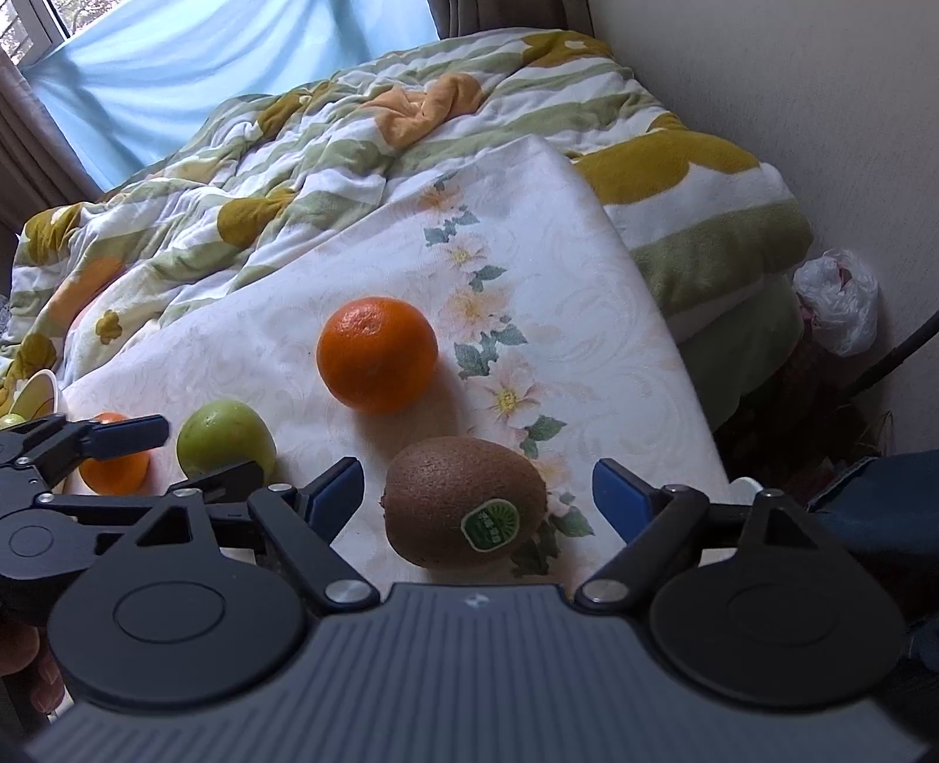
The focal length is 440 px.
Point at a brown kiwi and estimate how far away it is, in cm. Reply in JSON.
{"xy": [461, 502], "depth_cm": 14.4}
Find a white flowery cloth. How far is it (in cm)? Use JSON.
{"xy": [562, 367], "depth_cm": 20.1}
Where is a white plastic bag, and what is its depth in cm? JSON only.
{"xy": [836, 284], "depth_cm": 45.2}
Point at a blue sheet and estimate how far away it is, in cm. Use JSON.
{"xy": [181, 54], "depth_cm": 86.3}
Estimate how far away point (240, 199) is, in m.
0.601
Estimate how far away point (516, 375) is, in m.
0.207
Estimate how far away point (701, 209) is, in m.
0.357
